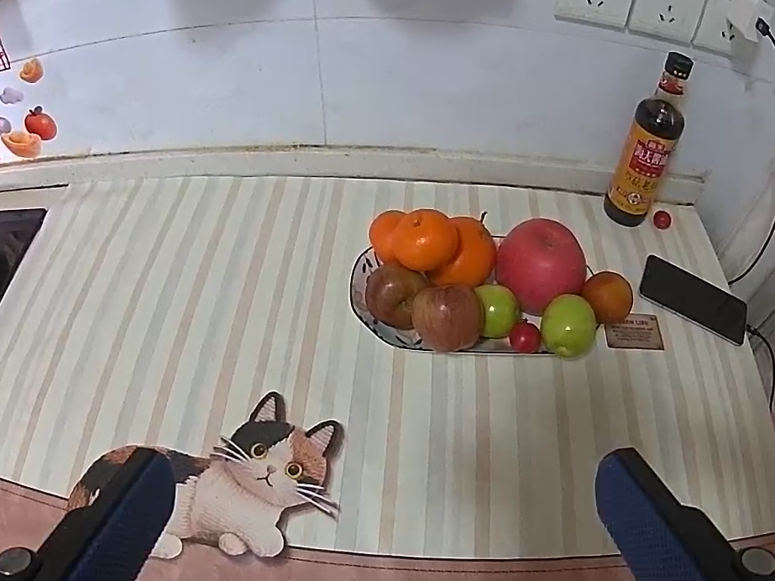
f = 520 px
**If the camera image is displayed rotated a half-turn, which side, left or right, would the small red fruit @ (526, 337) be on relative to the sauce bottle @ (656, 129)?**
right

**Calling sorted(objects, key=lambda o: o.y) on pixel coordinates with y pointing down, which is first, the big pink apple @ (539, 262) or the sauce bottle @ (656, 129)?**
the sauce bottle

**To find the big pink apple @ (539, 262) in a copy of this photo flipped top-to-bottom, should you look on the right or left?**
right

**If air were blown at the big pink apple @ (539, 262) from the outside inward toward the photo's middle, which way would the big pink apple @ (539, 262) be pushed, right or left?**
left

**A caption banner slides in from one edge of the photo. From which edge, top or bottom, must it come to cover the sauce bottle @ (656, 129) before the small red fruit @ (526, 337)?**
top

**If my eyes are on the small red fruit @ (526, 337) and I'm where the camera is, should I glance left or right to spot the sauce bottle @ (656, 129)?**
right

